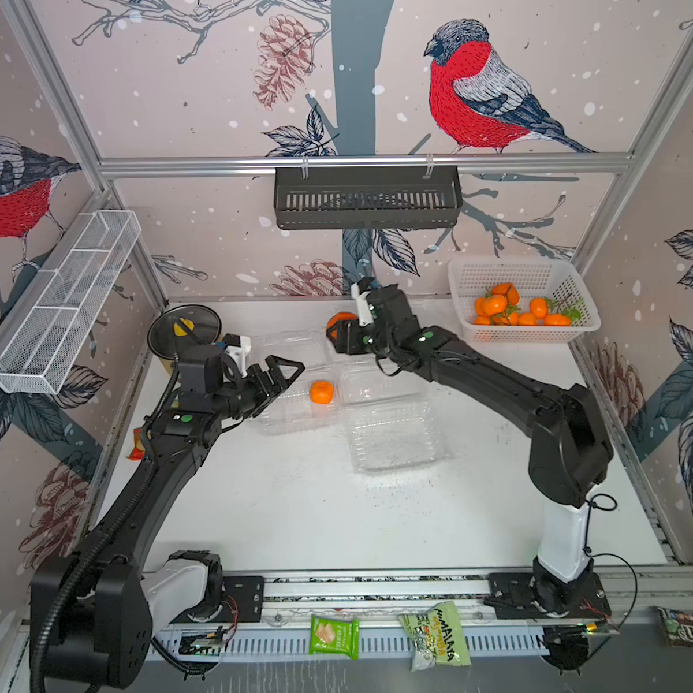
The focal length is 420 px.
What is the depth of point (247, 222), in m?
1.09
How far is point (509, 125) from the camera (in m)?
0.91
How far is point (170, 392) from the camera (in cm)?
62.6
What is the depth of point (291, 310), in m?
1.27
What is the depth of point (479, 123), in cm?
91.3
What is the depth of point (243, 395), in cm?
69.7
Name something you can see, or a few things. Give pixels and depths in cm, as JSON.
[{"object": "reddish orange right container", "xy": [509, 290], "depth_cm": 114.3}, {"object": "black hanging wire basket", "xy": [416, 196], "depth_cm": 95.6}]
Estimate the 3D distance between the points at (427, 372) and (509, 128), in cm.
62.2
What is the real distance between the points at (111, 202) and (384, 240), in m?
0.68
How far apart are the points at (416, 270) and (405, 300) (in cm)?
56.4
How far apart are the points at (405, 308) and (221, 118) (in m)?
0.59
